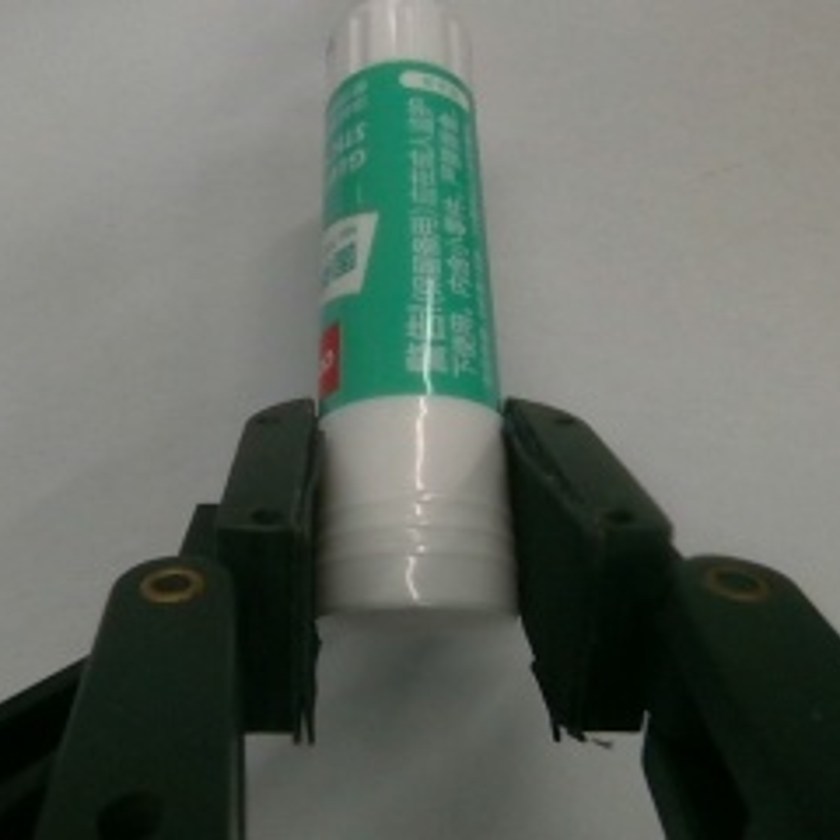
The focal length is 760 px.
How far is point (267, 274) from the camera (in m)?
0.151
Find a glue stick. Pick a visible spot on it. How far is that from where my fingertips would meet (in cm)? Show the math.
Where the fingertips would meet: at (398, 470), depth ~ 11.4 cm
Glue stick: at (411, 533), depth ~ 7.7 cm
Forward = object depth - fingertip depth = 7.7 - 11.4 = -3.7 cm
Right of the fingertips ~ -0.2 cm
Down from the fingertips ~ 0.4 cm
Straight-line distance = sqrt(forward**2 + right**2 + down**2) = sqrt((-3.7)**2 + (-0.2)**2 + 0.4**2) = 3.7 cm
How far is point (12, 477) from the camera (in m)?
0.132
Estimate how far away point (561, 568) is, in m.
0.073
